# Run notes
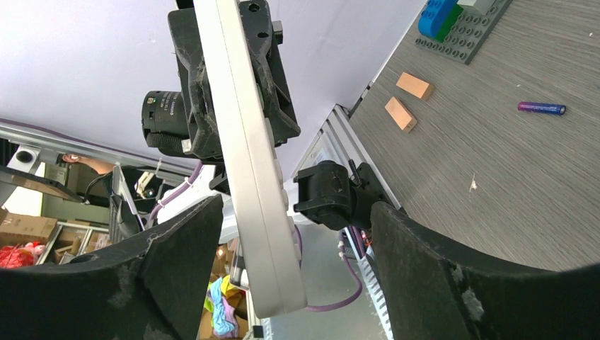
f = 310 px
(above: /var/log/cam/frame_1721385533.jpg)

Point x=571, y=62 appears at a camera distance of 316 millimetres.
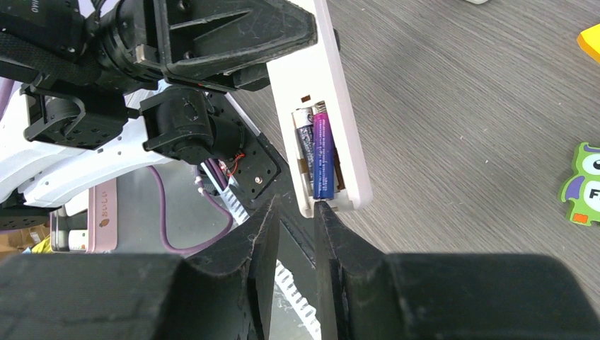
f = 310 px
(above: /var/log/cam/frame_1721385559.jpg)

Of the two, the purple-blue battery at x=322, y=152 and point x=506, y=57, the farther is point x=506, y=57.
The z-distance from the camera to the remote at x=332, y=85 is 145 millimetres.
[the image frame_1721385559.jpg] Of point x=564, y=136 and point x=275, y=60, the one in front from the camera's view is point x=275, y=60.
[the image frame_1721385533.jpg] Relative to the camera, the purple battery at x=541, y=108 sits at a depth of 323 millimetres.
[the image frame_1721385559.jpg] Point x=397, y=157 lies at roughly 356 millimetres from the camera.
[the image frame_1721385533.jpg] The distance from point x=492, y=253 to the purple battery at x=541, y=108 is 166 millimetres.
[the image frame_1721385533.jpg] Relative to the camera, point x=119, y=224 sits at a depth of 648 millimetres.
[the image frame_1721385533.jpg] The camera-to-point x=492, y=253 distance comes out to 337 millimetres.
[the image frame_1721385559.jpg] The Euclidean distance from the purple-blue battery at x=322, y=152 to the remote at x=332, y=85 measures 32 millimetres.
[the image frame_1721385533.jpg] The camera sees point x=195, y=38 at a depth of 187 millimetres.
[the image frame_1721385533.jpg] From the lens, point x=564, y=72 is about 319 millimetres away.
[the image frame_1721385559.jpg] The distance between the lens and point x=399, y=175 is 355 millimetres.
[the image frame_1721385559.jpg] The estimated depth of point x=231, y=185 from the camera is 484 millimetres.
